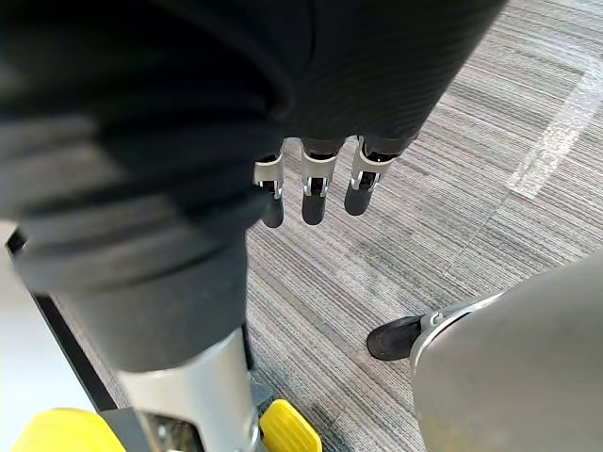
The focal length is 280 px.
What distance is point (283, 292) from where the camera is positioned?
61.6 centimetres

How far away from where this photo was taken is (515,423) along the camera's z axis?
0.10m

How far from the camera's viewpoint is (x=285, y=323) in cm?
59.8

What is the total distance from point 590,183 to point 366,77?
0.66 meters

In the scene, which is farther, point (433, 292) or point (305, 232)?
point (305, 232)

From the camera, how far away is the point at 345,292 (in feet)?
1.88

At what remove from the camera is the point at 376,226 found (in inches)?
22.98

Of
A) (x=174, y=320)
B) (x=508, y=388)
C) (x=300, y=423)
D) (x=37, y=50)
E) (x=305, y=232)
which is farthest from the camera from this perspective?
(x=305, y=232)

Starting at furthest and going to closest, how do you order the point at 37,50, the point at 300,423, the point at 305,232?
the point at 305,232, the point at 300,423, the point at 37,50

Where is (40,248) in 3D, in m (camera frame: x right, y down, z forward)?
(-0.040, 0.002, 0.046)

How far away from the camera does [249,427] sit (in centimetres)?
7.6

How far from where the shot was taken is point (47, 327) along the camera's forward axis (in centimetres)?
72.7

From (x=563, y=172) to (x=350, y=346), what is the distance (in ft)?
1.63

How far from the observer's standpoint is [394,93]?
67 mm

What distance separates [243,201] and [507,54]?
0.79 metres

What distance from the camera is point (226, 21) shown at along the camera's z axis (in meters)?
0.04

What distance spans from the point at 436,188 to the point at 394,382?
375 mm

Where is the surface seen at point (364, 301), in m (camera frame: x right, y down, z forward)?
(0.141, 0.125, 0.555)

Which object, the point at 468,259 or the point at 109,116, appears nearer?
the point at 109,116

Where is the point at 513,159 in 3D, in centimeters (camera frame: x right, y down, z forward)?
(41.7, -14.7, 53.2)

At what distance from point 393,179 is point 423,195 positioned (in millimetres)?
69

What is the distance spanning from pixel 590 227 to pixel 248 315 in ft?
2.13
